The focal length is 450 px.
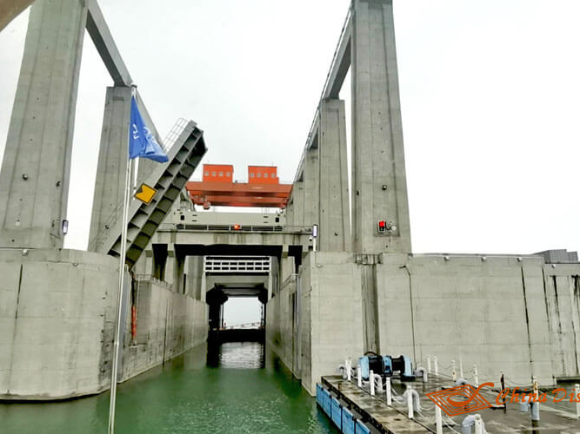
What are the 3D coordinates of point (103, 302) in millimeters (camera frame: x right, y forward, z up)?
(-8136, 19728, -3745)

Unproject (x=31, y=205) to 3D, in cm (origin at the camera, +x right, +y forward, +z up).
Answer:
(-1173, 2049, 53)

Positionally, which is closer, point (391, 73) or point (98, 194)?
point (391, 73)

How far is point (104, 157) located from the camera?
30.6m

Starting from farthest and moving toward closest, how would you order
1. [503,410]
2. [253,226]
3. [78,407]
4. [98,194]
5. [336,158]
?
[253,226], [336,158], [98,194], [78,407], [503,410]

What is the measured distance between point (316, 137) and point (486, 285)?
23.6m

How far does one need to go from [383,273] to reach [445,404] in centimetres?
821

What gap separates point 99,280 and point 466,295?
16.6m

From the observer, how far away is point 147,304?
25.8 m

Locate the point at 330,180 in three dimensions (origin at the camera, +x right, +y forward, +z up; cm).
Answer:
(317, 3569, 292)

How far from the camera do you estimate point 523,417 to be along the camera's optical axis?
11.7 metres

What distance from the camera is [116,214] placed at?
29.4 metres

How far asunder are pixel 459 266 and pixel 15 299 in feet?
63.8

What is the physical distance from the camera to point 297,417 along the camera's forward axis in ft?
52.6

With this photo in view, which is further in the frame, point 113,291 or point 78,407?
point 113,291

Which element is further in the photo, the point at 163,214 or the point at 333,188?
the point at 333,188

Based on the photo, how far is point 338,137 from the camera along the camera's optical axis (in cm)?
3585

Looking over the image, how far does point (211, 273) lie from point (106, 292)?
167ft

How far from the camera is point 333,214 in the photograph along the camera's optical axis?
35.7 metres

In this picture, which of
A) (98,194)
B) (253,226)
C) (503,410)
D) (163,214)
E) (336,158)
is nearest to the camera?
(503,410)

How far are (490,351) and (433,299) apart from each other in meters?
3.42

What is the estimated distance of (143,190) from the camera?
14.5 meters

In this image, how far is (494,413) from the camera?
12.2m
